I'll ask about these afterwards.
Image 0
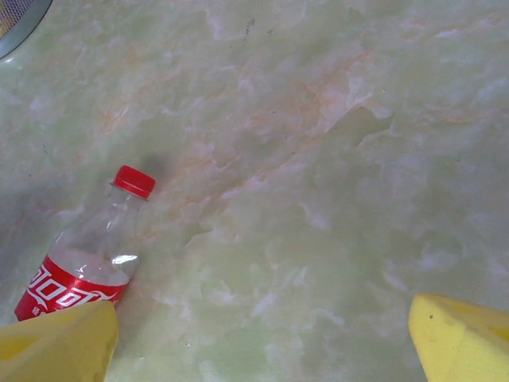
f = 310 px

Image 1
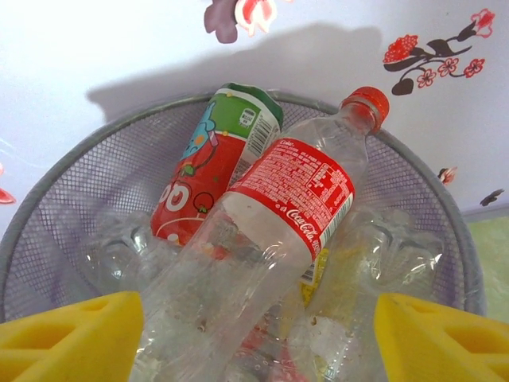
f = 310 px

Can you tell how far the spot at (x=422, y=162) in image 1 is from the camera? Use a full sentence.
The range from the camera to the spot at (x=422, y=162) in image 1 is 20.9 cm.
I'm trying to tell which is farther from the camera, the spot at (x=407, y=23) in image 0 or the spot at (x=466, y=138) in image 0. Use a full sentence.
Between the spot at (x=407, y=23) in image 0 and the spot at (x=466, y=138) in image 0, the object deeper in the scene is the spot at (x=407, y=23) in image 0.
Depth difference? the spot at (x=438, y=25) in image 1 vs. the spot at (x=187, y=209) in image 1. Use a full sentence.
The depth of the spot at (x=438, y=25) in image 1 exceeds that of the spot at (x=187, y=209) in image 1 by 8.6 cm.
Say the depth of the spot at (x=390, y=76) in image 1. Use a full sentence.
The spot at (x=390, y=76) in image 1 is at a depth of 30.8 cm.
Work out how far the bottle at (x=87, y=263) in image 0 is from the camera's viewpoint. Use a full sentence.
From the lens, the bottle at (x=87, y=263) in image 0 is about 22.8 cm away.
